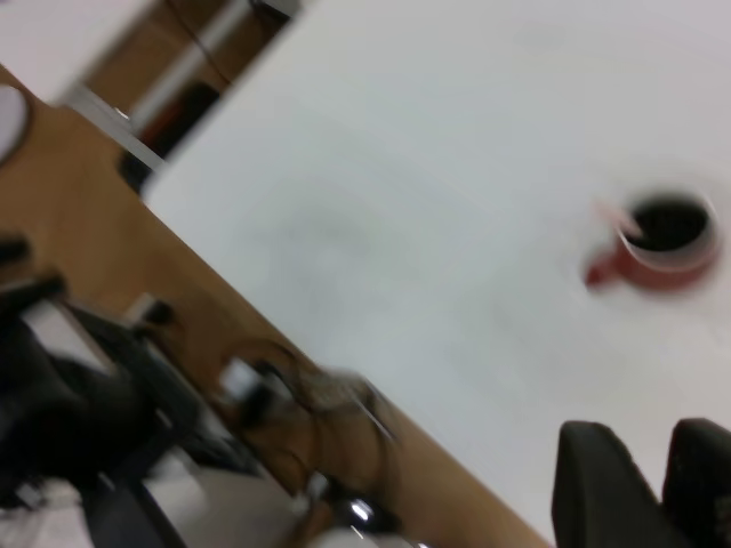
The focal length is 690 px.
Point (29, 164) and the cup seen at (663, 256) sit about 2.451 m from each other.
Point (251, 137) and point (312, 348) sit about 0.329 m from each other.
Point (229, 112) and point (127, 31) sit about 0.526 m from each other.
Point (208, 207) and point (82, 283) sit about 1.482 m from each other.
